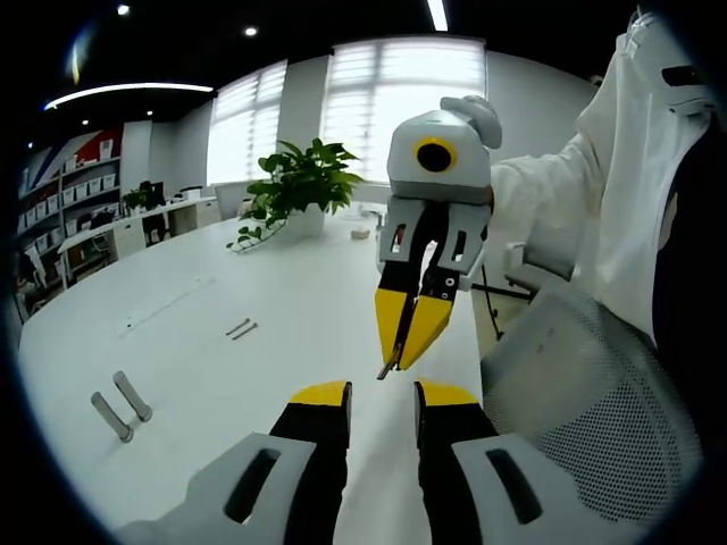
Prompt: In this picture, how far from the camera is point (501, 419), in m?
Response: Estimated at 0.228 meters.

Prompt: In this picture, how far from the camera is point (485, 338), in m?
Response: Estimated at 1.705 meters.

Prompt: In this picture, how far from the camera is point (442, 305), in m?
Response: Estimated at 0.139 meters.

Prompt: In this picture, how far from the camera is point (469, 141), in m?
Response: Estimated at 0.126 meters.

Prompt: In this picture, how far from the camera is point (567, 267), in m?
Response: Estimated at 1.689 meters.

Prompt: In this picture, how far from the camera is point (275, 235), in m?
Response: Estimated at 0.835 meters.

